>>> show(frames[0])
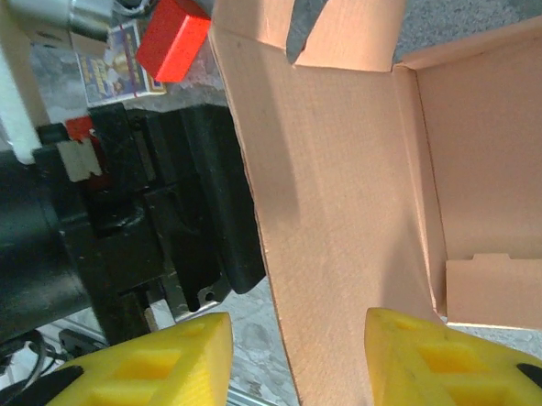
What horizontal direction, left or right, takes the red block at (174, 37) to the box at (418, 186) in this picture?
right
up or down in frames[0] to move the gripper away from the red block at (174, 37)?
down
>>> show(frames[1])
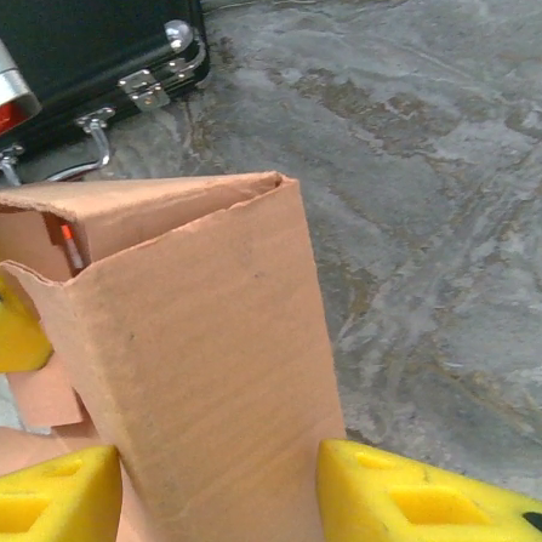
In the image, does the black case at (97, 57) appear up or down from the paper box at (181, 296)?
up
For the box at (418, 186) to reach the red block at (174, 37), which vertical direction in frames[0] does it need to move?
up
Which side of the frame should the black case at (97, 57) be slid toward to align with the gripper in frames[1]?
right
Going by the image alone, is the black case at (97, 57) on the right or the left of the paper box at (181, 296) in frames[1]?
left
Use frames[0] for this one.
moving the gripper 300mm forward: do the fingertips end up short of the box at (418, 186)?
no
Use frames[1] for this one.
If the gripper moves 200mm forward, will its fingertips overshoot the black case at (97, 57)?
no
